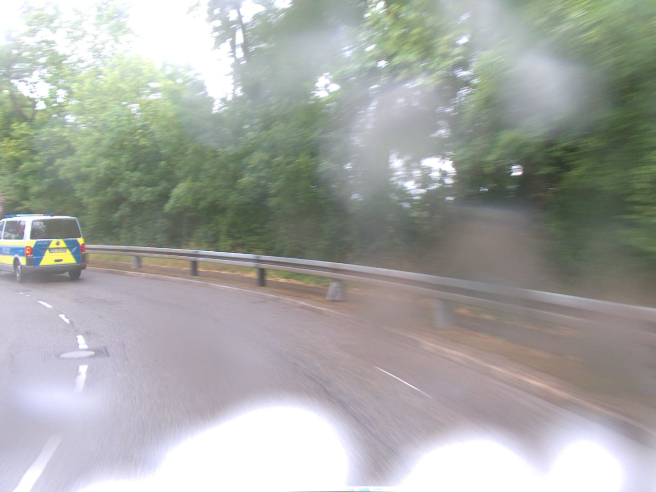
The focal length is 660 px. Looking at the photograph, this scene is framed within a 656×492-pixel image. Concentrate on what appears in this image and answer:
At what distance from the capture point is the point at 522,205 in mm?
12936

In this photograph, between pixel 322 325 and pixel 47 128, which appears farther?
pixel 47 128

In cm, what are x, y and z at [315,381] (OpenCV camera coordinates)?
(-14, 136, 700)

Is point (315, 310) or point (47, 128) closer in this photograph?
point (315, 310)

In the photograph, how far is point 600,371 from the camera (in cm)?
645

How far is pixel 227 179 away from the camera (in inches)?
839

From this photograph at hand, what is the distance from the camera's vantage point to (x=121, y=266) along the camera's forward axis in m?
23.9

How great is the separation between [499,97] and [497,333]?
124 inches

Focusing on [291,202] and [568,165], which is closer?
[568,165]

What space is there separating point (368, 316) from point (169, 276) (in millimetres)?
10629

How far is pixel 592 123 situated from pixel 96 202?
75.3 ft

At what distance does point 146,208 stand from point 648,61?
983 inches

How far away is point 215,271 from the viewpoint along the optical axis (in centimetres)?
2143

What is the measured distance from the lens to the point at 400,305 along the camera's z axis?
12470mm

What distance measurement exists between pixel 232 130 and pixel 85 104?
30.0ft

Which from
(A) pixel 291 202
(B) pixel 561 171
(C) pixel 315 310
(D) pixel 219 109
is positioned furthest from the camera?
(D) pixel 219 109

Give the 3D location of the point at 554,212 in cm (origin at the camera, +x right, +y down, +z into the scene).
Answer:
(376, -52, 1091)

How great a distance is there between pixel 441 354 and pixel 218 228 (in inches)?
652

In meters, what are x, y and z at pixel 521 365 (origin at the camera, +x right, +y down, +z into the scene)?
(2.05, 1.21, 6.98)

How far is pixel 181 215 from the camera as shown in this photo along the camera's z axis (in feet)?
92.9

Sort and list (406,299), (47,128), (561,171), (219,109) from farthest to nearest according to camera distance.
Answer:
(47,128), (219,109), (406,299), (561,171)

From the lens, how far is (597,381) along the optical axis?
599 cm

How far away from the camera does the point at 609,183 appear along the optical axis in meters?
9.15
